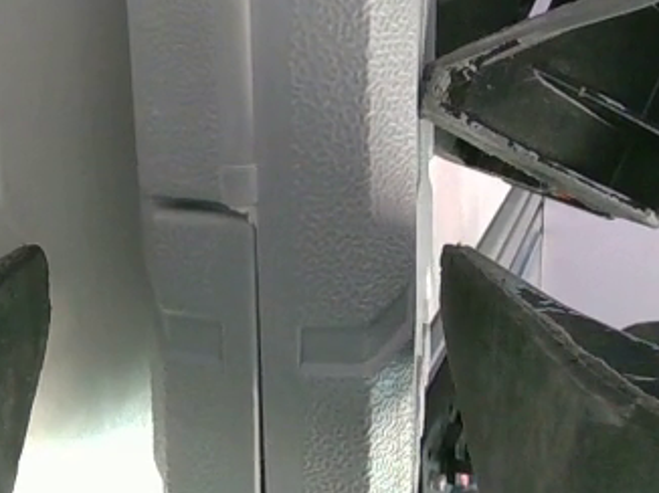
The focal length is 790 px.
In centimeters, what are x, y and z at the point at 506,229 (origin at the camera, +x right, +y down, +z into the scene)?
(12.7, -1.4, 58.5)

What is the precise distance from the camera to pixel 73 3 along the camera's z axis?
150 millimetres

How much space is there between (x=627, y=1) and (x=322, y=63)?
128mm

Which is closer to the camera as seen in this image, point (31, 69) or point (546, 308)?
point (546, 308)

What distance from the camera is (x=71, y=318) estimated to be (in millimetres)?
162

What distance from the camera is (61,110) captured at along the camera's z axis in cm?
15.1

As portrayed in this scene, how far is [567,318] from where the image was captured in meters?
0.111

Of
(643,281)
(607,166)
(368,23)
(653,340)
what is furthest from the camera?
(643,281)

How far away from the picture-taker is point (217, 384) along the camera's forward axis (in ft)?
0.422

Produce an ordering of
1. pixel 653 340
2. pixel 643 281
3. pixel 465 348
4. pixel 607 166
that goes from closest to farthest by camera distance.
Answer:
1. pixel 465 348
2. pixel 607 166
3. pixel 653 340
4. pixel 643 281

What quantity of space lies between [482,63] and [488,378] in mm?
101

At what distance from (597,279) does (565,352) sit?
0.697 metres

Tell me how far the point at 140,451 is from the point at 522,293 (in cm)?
11.2

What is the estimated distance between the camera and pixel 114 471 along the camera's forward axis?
18.3 centimetres

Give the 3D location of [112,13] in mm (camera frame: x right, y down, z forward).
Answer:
(-46, -50, 161)

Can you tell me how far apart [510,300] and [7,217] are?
90 millimetres

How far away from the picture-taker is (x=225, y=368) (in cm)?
12.7

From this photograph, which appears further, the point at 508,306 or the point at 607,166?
the point at 607,166

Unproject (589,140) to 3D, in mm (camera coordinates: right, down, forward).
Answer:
(70, -29, 218)

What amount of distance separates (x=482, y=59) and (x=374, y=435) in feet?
0.353

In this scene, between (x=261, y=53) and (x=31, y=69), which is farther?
(x=31, y=69)

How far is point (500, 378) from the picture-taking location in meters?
0.118

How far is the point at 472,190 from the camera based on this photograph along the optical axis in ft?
1.633
